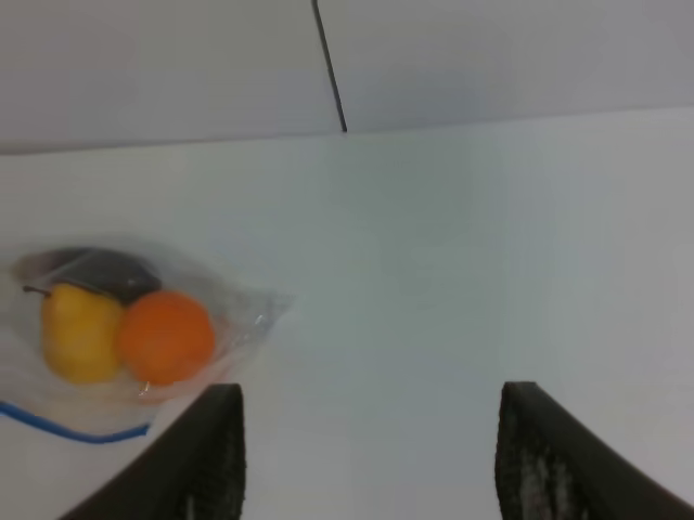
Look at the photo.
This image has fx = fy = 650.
1. how far do I still have to push forward to be even with the bag located at (119, 324)
In mm, please. Reply in plain English.
The remaining forward travel before the fingers are even with the bag located at (119, 324) is 363 millimeters.
2. Is the bag located at (119, 324) to the gripper's left or to its right? Reply in plain English.
The bag located at (119, 324) lies to the gripper's left.
